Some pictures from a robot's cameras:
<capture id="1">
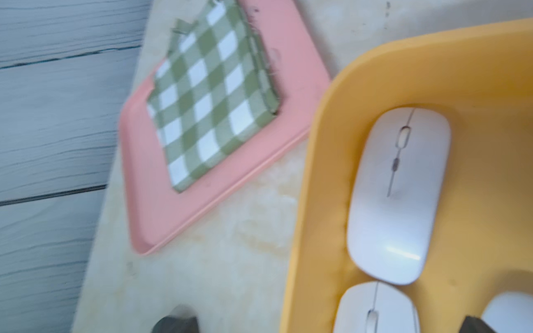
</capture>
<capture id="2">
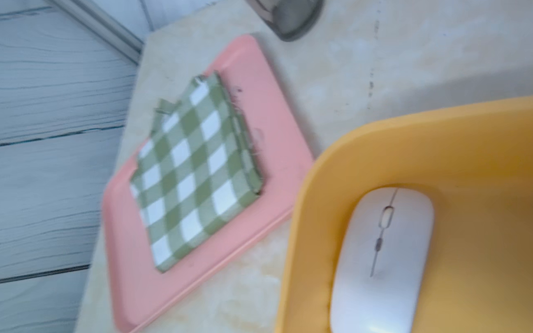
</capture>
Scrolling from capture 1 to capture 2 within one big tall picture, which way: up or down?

up

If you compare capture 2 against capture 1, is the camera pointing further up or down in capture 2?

up

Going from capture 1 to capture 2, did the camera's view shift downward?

no

